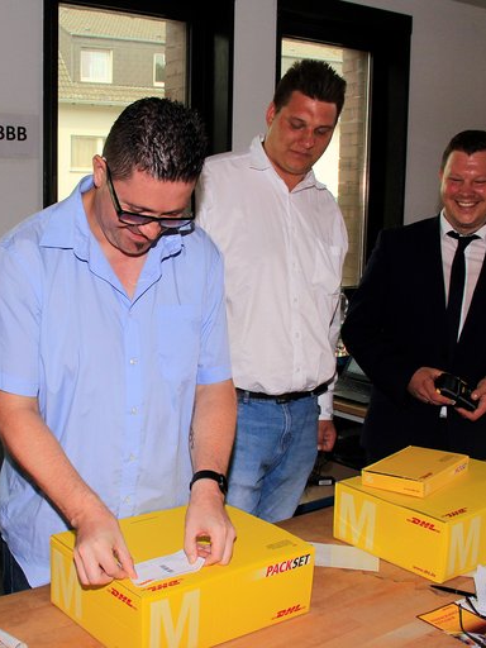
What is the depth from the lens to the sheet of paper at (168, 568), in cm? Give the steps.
Edges: (132, 580), (205, 560)
True span across the view ≈ 12.4 cm
Span in pixels = √((205 - 132)² + (580 - 560)²) = 76 px
Focal length ≈ 790 px
Distance from the camera = focal length · true span / span in pixels = 790 · 12.4 / 76 = 128.9 cm
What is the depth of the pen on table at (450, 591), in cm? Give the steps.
Edges: (429, 585), (475, 596)
True span across the view ≈ 9.0 cm
Span in pixels = √((475 - 429)² + (596 - 585)²) = 47 px
Distance from the camera = focal length · true span / span in pixels = 790 · 9.0 / 47 = 151.3 cm
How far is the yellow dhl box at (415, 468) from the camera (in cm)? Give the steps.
Edges: (361, 484), (469, 459)
True span across the view ≈ 24.3 cm
Span in pixels = √((469 - 361)² + (484 - 459)²) = 111 px
Distance from the camera = focal length · true span / span in pixels = 790 · 24.3 / 111 = 172.9 cm
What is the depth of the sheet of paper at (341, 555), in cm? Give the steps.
Edges: (314, 553), (379, 560)
True span across the view ≈ 13.6 cm
Span in pixels = √((379 - 314)² + (560 - 553)²) = 65 px
Distance from the camera = focal length · true span / span in pixels = 790 · 13.6 / 65 = 165.3 cm
